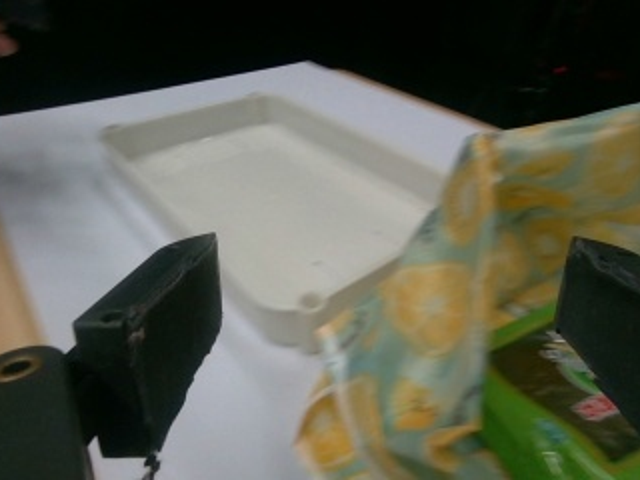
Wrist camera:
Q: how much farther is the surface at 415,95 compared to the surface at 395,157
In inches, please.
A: 54 in.
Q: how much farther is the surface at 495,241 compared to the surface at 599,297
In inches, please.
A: 4 in.
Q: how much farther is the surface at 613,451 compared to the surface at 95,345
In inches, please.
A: 5 in.
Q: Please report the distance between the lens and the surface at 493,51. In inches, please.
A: 57 in.
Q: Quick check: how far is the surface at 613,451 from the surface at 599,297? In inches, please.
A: 6 in.
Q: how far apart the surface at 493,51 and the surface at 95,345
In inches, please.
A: 66 in.
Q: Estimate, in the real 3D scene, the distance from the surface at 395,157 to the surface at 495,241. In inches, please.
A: 9 in.
